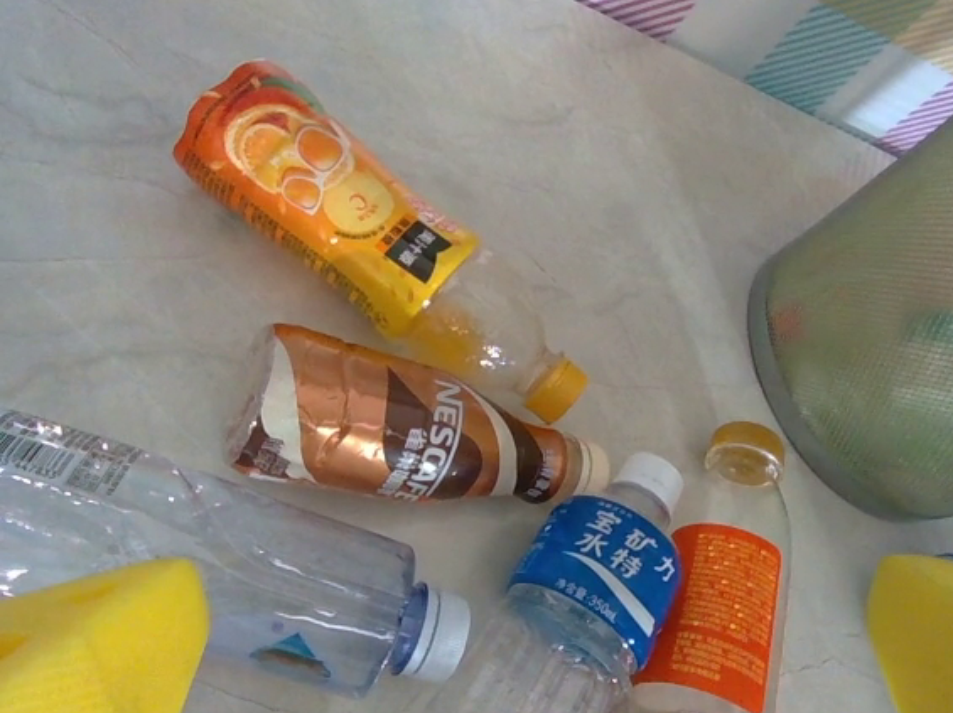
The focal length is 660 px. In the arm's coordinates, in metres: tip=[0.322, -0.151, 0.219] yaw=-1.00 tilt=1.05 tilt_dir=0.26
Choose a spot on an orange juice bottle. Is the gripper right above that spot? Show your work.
Orange juice bottle: at (321, 189)
Going straight down, the gripper lands at: (301, 661)
Error right in the picture ≈ -0.025 m (measured parallel to the ground, though from here the point appears right of the landing spot)
Error up in the picture ≈ 0.174 m
Picture right, in the arm's axes = (cos(yaw), sin(yaw)) = (cos(-1.00), sin(-1.00)) = (0.540, -0.841)
Picture up, in the arm's axes = (-sin(yaw), cos(yaw)) = (0.841, 0.540)
Move = error right × picture right + error up × picture up = -0.025 × (0.540, -0.841) + 0.174 × (0.841, 0.540) = (0.133, 0.115) m
Target = tip + move = (0.322, -0.151) + (0.133, 0.115) = (0.455, -0.036) m
Distance to move = √(0.133² + 0.115²) = 0.176 m
Lined up (within 0.02 m)? 0.176 ≥ 0.02, so no
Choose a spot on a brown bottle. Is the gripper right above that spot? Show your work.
Brown bottle: at (397, 434)
Going straight down, the gripper lands at: (301, 661)
Error right in the picture ≈ 0.018 m
Error up in the picture ≈ 0.075 m
Picture right, in the arm's axes = (cos(yaw), sin(yaw)) = (cos(-1.00), sin(-1.00)) = (0.540, -0.841)
Picture up, in the arm's axes = (-sin(yaw), cos(yaw)) = (0.841, 0.540)
Move = error right × picture right + error up × picture up = 0.018 × (0.540, -0.841) + 0.075 × (0.841, 0.540) = (0.073, 0.025) m
Target = tip + move = (0.322, -0.151) + (0.073, 0.025) = (0.395, -0.126) m
Distance to move = √(0.073² + 0.025²) = 0.077 m
Lined up (within 0.02 m)? 0.077 ≥ 0.02, so no
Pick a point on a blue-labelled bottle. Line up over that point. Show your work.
Blue-labelled bottle: at (582, 568)
Going straight down, the gripper lands at: (301, 661)
Error right in the picture ≈ 0.096 m
Error up in the picture ≈ 0.033 m
Picture right, in the arm's axes = (cos(yaw), sin(yaw)) = (cos(-1.00), sin(-1.00)) = (0.540, -0.841)
Picture up, in the arm's axes = (-sin(yaw), cos(yaw)) = (0.841, 0.540)
Move = error right × picture right + error up × picture up = 0.096 × (0.540, -0.841) + 0.033 × (0.841, 0.540) = (0.080, -0.063) m
Target = tip + move = (0.322, -0.151) + (0.080, -0.063) = (0.402, -0.214) m
Distance to move = √(0.080² + (-0.063)²) = 0.102 m
Already lined up (within 0.02 m)? 0.102 ≥ 0.02, so no
